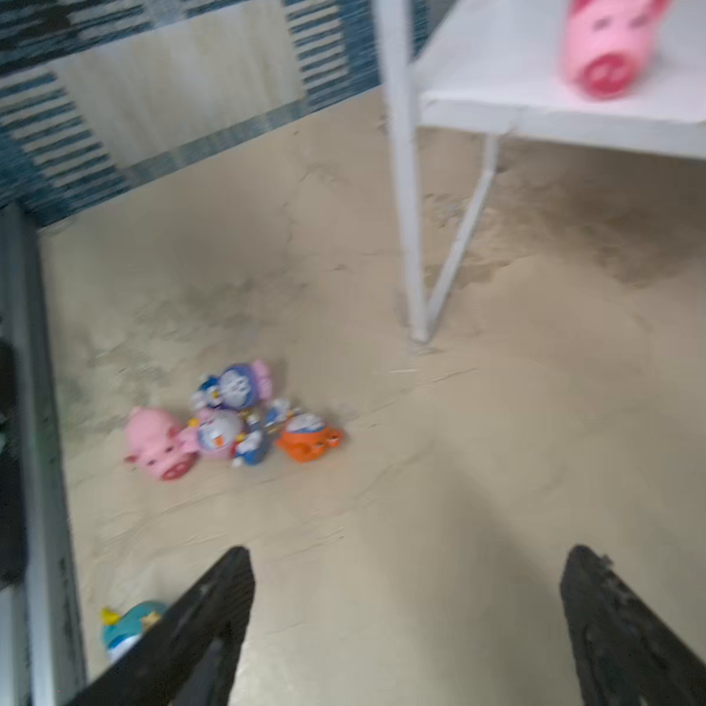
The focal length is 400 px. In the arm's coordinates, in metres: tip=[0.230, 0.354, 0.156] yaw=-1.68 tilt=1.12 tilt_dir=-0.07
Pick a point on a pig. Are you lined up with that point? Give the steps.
Pig: pixel (612, 27)
Spot straight below the gripper: (425, 627)
Error right in the image ≈ 0.074 m
Error up in the image ≈ 0.141 m
Image right, in the arm's axes = (cos(yaw), sin(yaw)) = (cos(-1.68), sin(-1.68)) = (-0.109, -0.994)
Image up, in the arm's axes = (-sin(yaw), cos(yaw)) = (0.994, -0.109)
Move = error right · image right + error up · image up = 0.074 · (-0.109, -0.994) + 0.141 · (0.994, -0.109) = (0.132, -0.089) m
Target = tip + move = (0.230, 0.354) + (0.132, -0.089) = (0.362, 0.265) m
Length of the move = √(0.132² + (-0.089)²) = 0.159 m
Lined up (within 0.02 m)? 0.159 ≥ 0.02, so no
